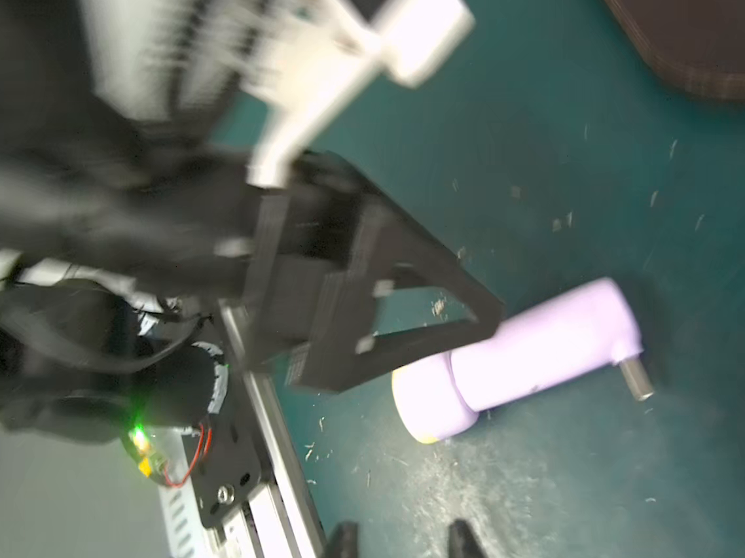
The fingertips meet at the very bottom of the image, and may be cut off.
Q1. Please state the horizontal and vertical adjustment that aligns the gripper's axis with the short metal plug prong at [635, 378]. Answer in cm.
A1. To center the short metal plug prong at [635, 378] on the tool axis, the gripper moves 11.6 centimeters right and 4.2 centimeters down.

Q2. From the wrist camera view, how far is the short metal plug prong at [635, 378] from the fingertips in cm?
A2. From the fingertips, the distance to the short metal plug prong at [635, 378] comes to 16.9 centimeters.

